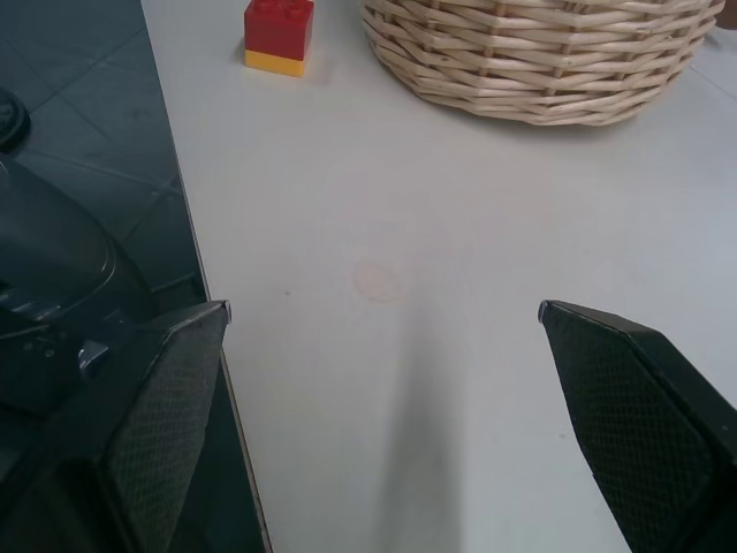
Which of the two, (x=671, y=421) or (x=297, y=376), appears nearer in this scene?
(x=671, y=421)

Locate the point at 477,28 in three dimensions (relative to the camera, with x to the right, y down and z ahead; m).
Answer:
(0.053, -0.114, 0.208)

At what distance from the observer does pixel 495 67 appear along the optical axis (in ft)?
0.71

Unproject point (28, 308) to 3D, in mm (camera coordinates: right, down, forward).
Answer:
(-308, 30, 414)

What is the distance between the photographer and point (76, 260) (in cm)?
42.0

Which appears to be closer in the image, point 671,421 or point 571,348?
point 671,421

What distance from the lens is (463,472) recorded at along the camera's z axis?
0.14 m

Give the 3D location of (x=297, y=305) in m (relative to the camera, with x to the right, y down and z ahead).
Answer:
(-0.024, 0.011, 0.167)

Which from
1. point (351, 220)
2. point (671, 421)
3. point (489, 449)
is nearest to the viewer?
point (671, 421)

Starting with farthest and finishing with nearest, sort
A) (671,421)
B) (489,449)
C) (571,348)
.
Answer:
1. (489,449)
2. (571,348)
3. (671,421)

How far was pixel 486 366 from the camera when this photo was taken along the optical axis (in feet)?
0.53

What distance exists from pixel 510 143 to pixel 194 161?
16.2cm

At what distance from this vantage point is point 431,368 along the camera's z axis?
158 mm

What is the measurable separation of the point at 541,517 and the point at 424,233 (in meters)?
0.11

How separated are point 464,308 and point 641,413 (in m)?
0.11

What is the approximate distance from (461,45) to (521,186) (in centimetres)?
7.3

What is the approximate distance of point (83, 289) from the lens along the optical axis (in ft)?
1.41

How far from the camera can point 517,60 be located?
21.3 cm

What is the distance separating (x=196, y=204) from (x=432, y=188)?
106mm

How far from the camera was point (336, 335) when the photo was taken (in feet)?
0.53

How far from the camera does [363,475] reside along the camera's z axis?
133 mm

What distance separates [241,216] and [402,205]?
7.1cm

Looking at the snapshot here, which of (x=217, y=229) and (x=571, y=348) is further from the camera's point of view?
(x=217, y=229)
